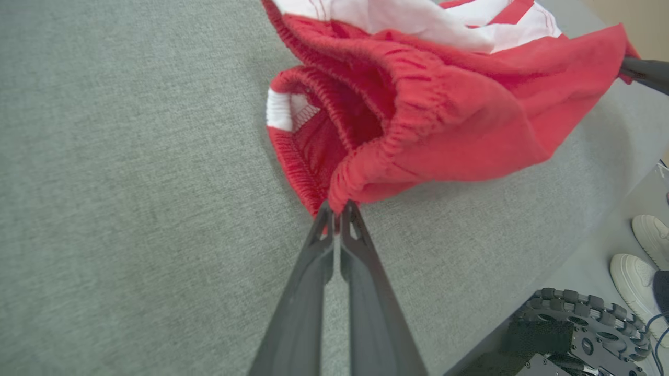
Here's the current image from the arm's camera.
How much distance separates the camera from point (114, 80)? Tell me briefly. That's 120 mm.
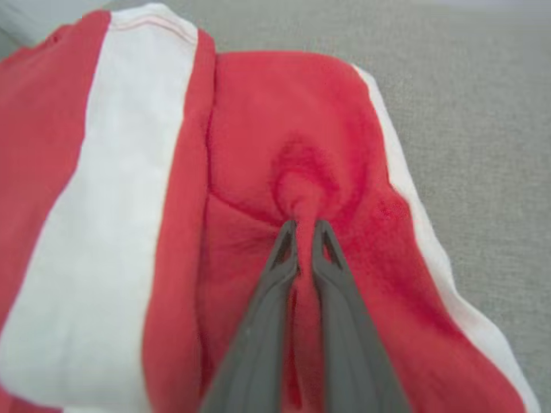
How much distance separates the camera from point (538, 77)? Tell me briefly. That's 144 mm.
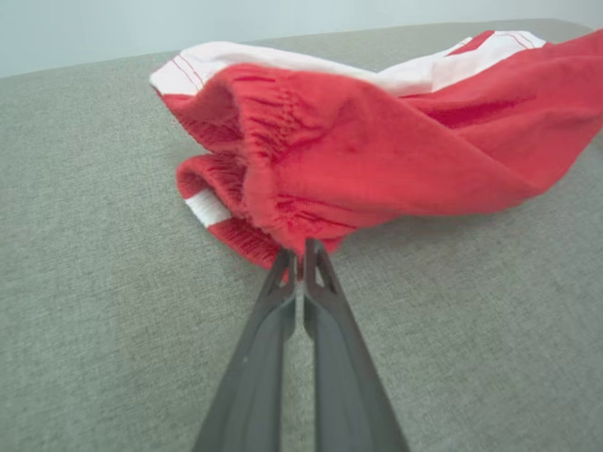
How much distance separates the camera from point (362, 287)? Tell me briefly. That's 139 mm.
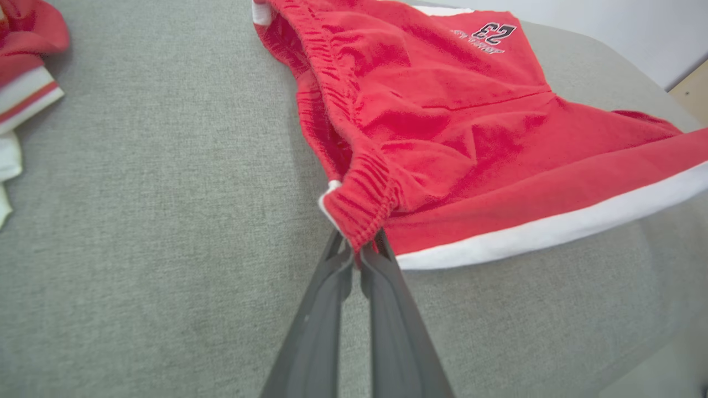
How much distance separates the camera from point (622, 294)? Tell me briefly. That's 176 mm.
